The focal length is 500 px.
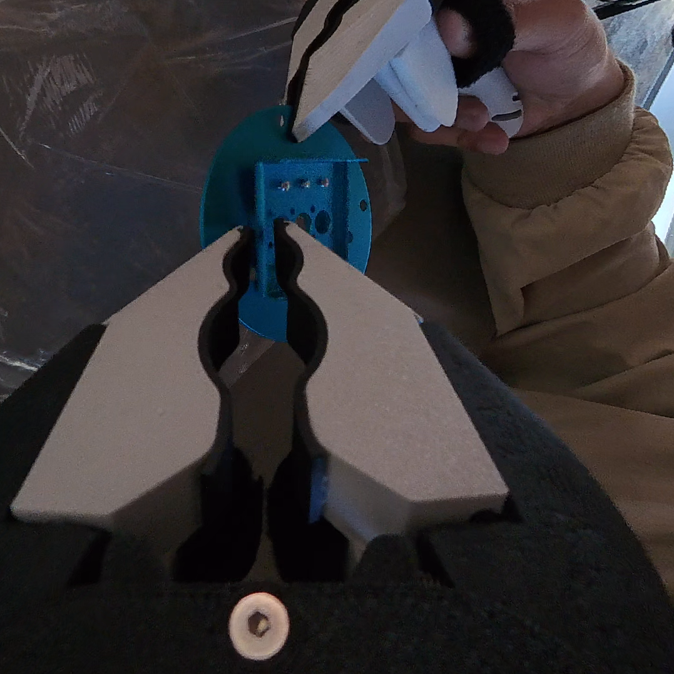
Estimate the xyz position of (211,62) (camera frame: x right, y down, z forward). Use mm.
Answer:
(-57, -124, 207)

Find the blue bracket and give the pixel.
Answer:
[297,208]

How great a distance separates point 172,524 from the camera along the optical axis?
6.9cm

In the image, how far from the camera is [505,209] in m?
0.342

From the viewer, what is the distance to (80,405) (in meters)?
0.075

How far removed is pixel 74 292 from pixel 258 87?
0.132 meters

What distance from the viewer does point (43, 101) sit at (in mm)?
157

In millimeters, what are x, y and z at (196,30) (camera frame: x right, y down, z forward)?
(-62, -135, 199)

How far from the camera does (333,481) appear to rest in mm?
73

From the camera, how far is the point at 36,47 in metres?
0.152

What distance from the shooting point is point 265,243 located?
0.149 m

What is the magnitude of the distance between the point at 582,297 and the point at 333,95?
30.7 centimetres

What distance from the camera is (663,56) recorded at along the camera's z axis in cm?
402.1

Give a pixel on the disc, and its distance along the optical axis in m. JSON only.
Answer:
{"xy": [222, 195], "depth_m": 0.143}
